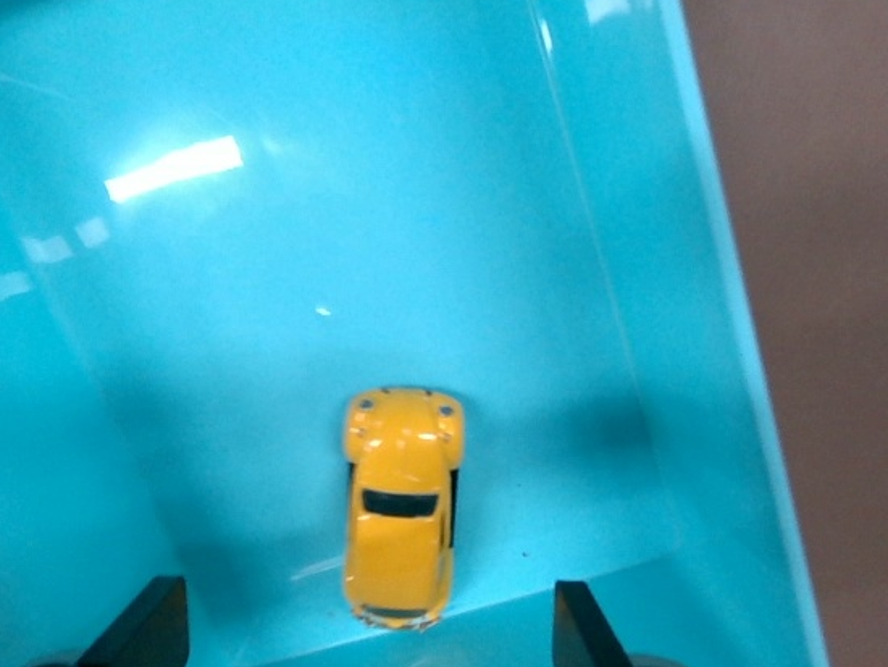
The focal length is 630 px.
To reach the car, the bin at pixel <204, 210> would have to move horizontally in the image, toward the right.
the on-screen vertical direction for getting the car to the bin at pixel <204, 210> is up
